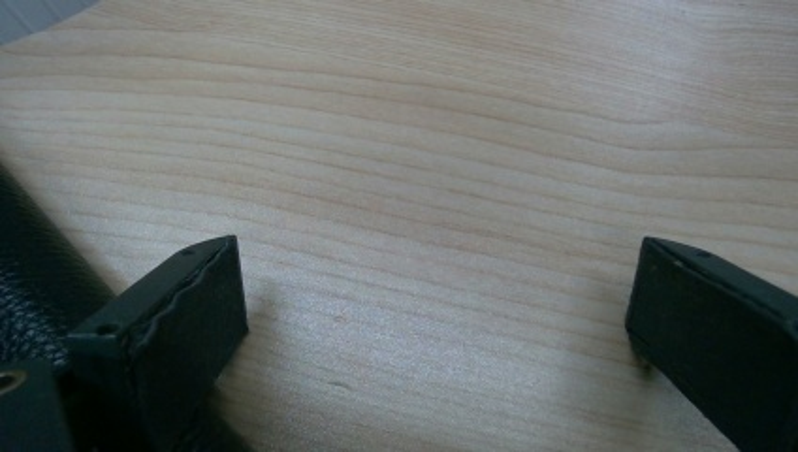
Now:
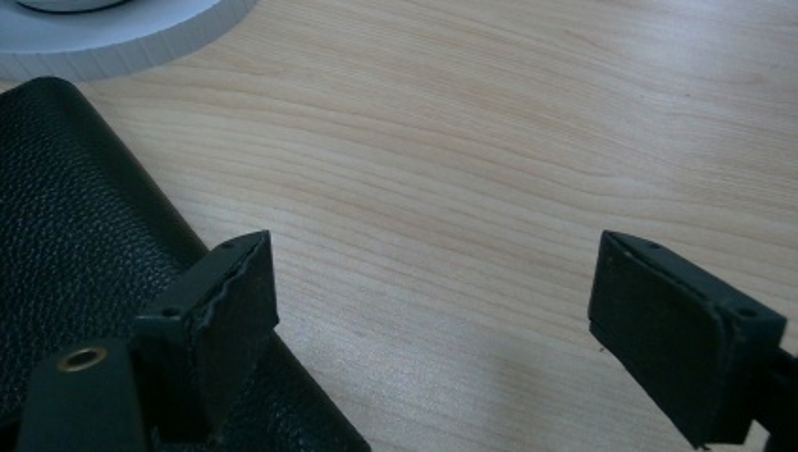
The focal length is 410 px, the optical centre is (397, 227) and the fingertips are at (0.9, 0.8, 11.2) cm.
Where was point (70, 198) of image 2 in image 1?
out of view
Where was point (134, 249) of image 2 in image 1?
out of view
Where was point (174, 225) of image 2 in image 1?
[54, 254]
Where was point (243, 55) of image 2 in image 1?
[155, 7]
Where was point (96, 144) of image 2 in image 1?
out of view
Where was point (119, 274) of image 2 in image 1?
out of view
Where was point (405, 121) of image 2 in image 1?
[377, 75]
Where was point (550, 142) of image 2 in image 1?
[572, 84]
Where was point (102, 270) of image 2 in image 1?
out of view
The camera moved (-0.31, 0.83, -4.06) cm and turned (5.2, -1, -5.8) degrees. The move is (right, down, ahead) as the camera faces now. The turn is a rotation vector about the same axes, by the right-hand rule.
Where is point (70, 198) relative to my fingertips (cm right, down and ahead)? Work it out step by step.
In image 1: out of view, so can't triangulate
Depth ≈ 13.1 cm
Right of the camera ≈ -10.6 cm
Down from the camera ≈ -0.9 cm
Offset = (right, down, depth) - fingertips = (-10.6, -0.9, 13.1) - (0.9, 0.8, 11.2) = (-11.5, -1.7, 1.9) cm
Is that point where the fingertips would close? no
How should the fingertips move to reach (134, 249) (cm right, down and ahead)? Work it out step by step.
In image 1: out of view, so can't triangulate
Depth ≈ 12.2 cm
Right of the camera = (x - centre x) × depth / focal length = (134 - 397) × 12.2 / 410 = -7.8 cm
Down from the camera = (y - centre y) × depth / focal length = (249 - 227) × 12.2 / 410 = 0.7 cm
Offset = (right, down, depth) - fingertips = (-7.8, 0.7, 12.2) - (0.9, 0.8, 11.2) = (-8.7, -0.1, 1.0) cm
Is that point where the fingertips would close? no
